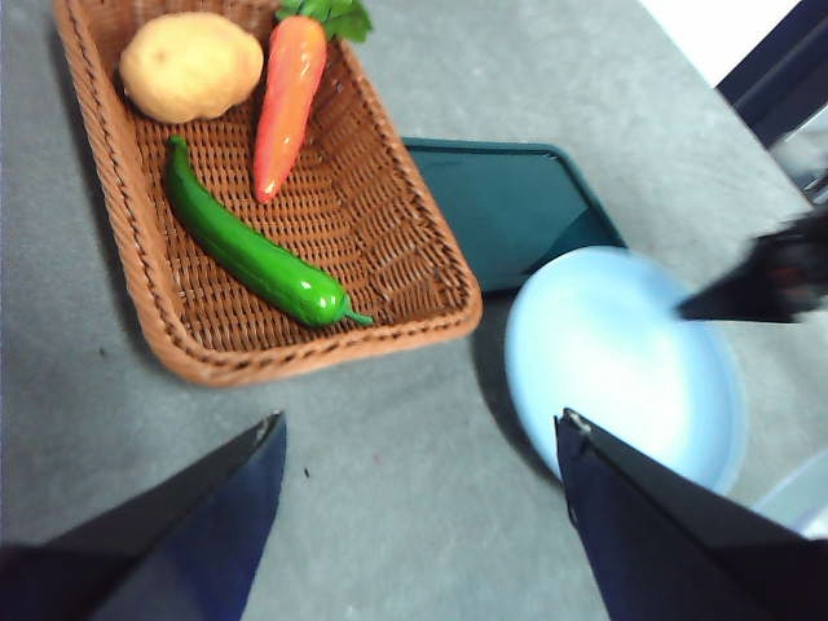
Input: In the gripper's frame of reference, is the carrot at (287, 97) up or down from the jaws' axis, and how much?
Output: Offset is 6.8 cm up.
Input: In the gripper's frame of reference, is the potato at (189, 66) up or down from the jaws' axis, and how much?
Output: Offset is 8.5 cm up.
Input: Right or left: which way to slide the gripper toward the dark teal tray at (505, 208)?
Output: Hmm, right.
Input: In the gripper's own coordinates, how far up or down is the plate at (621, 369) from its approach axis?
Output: For the arm to point straight at the plate at (621, 369), its up/down shift in gripper coordinates is 14.5 cm down.
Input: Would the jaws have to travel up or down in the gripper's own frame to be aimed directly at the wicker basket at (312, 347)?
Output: In the end effector's frame, pointing straight at the wicker basket at (312, 347) requires the gripper to move down.
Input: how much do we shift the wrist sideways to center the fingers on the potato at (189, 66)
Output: 14.2 cm left or so.
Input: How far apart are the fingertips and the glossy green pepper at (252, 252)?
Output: About 23.4 cm from the glossy green pepper at (252, 252).
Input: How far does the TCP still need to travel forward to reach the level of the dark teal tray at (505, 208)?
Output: Approx. 42.0 cm.
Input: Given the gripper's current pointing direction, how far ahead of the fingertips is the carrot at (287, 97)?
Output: Something like 30.6 cm.
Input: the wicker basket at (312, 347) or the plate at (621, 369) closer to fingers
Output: Nearer: the wicker basket
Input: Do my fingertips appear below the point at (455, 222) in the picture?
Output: Yes.
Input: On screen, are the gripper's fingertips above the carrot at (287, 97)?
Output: No.
